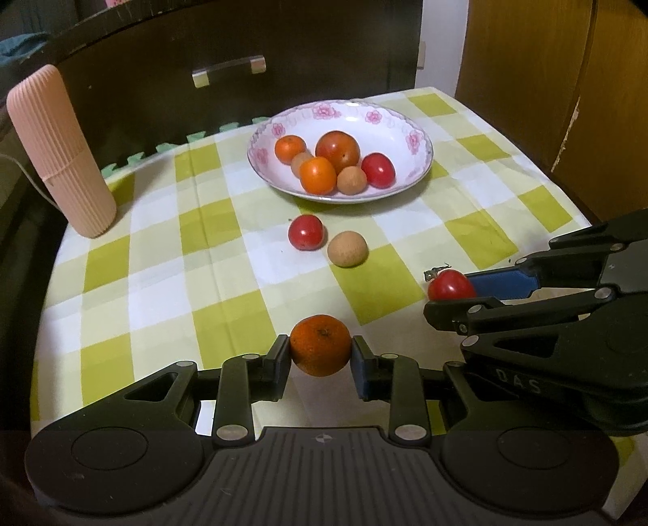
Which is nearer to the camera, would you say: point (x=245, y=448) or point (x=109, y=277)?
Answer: point (x=245, y=448)
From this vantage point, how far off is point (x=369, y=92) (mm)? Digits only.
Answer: 396
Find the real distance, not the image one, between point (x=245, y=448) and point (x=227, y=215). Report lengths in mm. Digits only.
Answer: 246
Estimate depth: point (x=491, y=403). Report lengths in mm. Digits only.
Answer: 66
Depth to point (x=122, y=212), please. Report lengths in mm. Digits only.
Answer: 281
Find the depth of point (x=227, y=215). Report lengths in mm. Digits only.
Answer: 271
